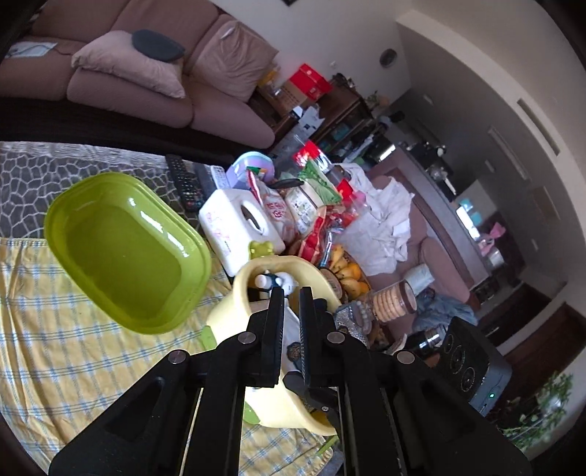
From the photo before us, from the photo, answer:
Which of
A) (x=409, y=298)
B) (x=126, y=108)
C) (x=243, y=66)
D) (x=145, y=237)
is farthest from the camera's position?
(x=243, y=66)

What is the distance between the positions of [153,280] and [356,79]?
3024 mm

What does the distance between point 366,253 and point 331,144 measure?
1.823 meters

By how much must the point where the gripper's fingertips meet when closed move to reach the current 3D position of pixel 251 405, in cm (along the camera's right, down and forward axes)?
(-5.3, 19.2, 10.7)

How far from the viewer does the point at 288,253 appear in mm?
544

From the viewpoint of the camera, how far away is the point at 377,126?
273.8 centimetres

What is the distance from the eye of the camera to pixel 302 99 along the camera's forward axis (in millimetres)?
1789

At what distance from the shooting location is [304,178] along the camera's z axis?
2.276 ft

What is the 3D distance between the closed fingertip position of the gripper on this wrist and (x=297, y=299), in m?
0.218

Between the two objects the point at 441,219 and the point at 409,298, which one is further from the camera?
the point at 441,219

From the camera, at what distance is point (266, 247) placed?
0.361 meters

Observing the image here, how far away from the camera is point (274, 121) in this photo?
4.554ft

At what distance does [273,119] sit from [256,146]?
0.880ft

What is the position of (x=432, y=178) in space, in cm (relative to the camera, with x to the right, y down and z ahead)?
(126.7, -51.9, 169.1)

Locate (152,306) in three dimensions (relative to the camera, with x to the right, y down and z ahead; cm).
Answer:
(-20.8, 10.6, 28.2)

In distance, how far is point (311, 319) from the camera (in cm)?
9.2

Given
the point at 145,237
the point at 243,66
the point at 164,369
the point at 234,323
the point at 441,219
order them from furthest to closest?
the point at 441,219
the point at 243,66
the point at 145,237
the point at 234,323
the point at 164,369

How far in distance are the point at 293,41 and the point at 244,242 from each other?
203.0cm

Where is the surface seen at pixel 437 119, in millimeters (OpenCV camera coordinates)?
(2415, -1934, 2796)

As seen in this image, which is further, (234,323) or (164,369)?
(234,323)

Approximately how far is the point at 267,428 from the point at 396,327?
44.55 inches

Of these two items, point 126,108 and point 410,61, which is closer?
point 126,108

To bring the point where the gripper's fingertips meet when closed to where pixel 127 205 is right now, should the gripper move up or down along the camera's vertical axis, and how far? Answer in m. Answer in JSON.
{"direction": "up", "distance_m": 0.090}

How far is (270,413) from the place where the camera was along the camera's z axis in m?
0.218

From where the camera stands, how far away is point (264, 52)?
1.212 m

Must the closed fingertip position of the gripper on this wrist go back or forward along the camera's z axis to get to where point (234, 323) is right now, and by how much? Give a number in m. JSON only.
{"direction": "forward", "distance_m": 0.117}

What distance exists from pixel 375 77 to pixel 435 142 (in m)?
1.574
